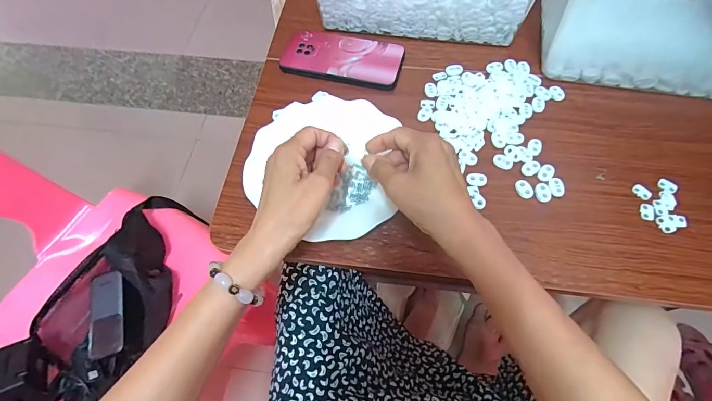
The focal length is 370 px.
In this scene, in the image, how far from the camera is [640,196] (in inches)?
16.07

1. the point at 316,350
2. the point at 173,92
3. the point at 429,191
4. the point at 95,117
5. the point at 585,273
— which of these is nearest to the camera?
the point at 429,191

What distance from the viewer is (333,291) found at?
501 mm

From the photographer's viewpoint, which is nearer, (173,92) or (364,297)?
(364,297)

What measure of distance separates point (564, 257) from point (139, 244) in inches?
24.49

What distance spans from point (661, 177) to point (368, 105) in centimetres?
34.3

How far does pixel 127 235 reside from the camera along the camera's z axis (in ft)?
2.020

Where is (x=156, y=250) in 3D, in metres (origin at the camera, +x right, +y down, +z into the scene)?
(-0.339, 0.084, 0.626)

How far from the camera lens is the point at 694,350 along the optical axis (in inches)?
30.75

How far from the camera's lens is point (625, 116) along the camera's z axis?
1.521 ft

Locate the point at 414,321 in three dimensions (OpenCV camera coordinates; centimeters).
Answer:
(13.0, 27.2, 82.8)

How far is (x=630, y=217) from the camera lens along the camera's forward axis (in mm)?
401

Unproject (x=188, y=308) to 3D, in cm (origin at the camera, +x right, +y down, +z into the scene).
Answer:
(-13.6, 8.7, 29.8)

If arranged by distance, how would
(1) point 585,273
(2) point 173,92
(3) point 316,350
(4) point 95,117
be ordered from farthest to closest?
(2) point 173,92, (4) point 95,117, (3) point 316,350, (1) point 585,273

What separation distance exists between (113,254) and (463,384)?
1.924 feet

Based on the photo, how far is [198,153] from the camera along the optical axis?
3.674ft

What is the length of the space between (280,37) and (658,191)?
1.720 ft

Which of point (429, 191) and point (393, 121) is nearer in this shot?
point (429, 191)

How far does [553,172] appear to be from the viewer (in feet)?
1.381

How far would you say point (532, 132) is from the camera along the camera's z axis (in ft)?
1.475

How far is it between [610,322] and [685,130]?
9.85 inches

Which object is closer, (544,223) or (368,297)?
(544,223)

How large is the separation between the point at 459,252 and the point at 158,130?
1.082 m
